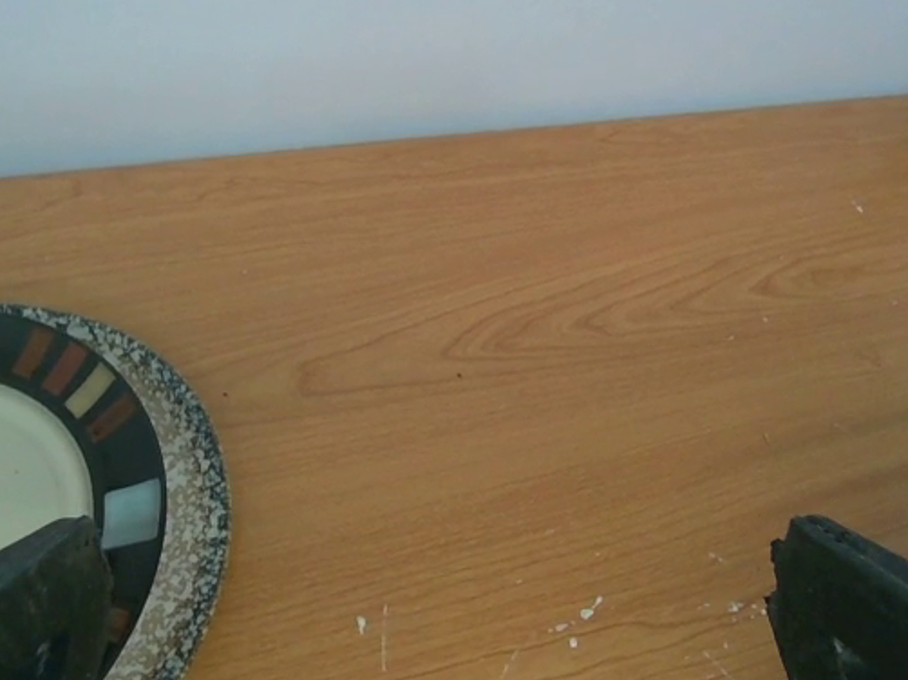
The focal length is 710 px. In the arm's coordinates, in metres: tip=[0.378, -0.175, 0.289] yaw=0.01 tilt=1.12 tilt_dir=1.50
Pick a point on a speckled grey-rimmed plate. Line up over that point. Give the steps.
Speckled grey-rimmed plate: pixel (149, 670)
Where the gripper would land: below the picture
Gap right in the picture ≈ -0.090 m
Gap up in the picture ≈ 0.035 m
Picture right, in the arm's axes = (cos(yaw), sin(yaw)) = (cos(0.01), sin(0.01)) = (1.000, 0.010)
Picture up, in the arm's axes = (-sin(yaw), cos(yaw)) = (-0.010, 1.000)
Move = gap right × picture right + gap up × picture up = -0.090 × (1.000, 0.010) + 0.035 × (-0.010, 1.000) = (-0.090, 0.034) m
Target = tip + move = (0.378, -0.175) + (-0.090, 0.034) = (0.288, -0.141) m
Length of the move = √((-0.090)² + 0.034²) = 0.096 m
Lined up to begin with (within 0.02 m)? 0.096 ≥ 0.02, so no
